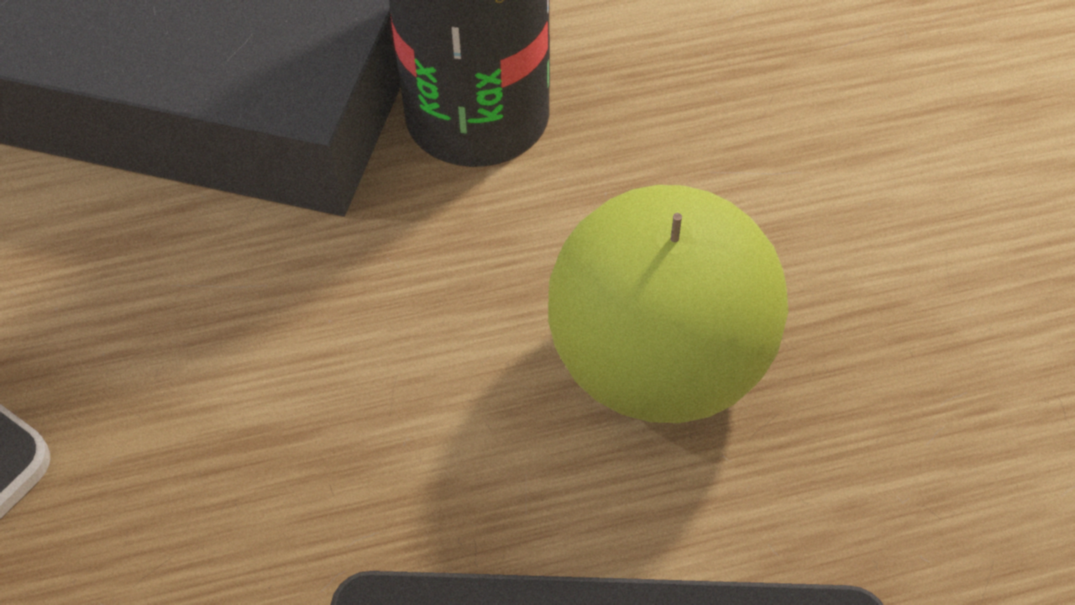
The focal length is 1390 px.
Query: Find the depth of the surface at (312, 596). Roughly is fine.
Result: Estimated at 394 mm.
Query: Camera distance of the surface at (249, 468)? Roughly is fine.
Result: Maybe 416 mm.
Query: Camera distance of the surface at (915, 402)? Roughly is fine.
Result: 427 mm or so.
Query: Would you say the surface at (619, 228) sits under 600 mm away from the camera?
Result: yes
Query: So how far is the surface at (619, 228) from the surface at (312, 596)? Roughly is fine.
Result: About 135 mm apart.
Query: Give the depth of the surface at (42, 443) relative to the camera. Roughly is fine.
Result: Somewhere near 414 mm.
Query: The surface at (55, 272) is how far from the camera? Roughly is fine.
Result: Around 457 mm.
